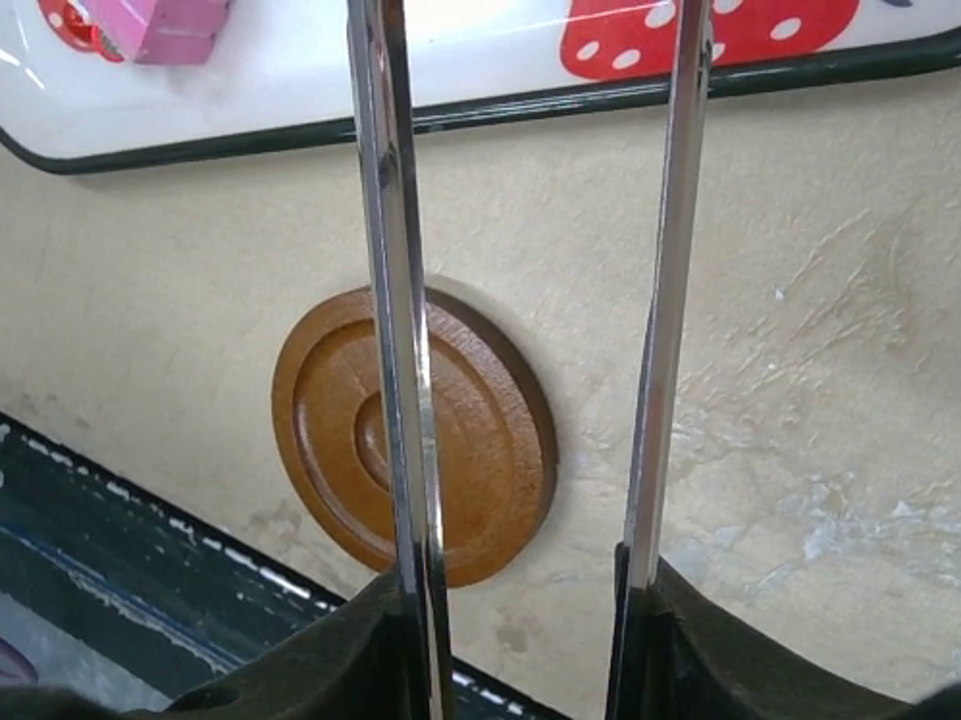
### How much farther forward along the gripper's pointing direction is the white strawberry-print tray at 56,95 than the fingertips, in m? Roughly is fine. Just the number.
0.19

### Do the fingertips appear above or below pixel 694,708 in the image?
above

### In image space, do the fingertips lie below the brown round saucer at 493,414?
yes

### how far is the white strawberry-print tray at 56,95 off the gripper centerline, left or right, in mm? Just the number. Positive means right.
-167

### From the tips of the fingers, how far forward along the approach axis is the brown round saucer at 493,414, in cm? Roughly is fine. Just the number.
8

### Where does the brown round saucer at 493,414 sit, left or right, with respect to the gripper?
left

